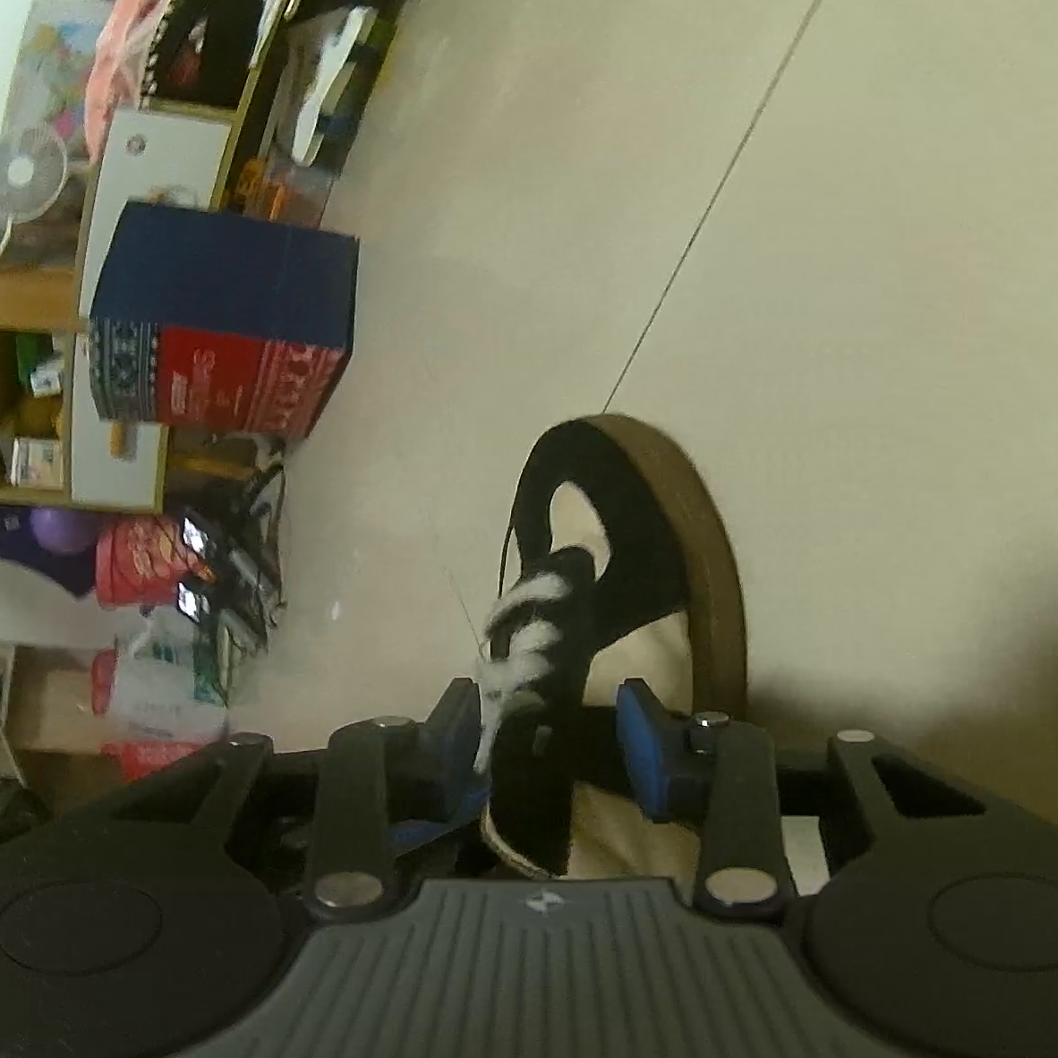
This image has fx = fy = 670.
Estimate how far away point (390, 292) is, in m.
0.61
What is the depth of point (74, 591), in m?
1.26
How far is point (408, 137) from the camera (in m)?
0.64
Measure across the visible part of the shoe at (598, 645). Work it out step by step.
Real size ≈ 9.0 cm
Opposite edges: (488, 645), (745, 647)
Apparent size = √((745 - 488)² + (647 - 645)²) = 257 px
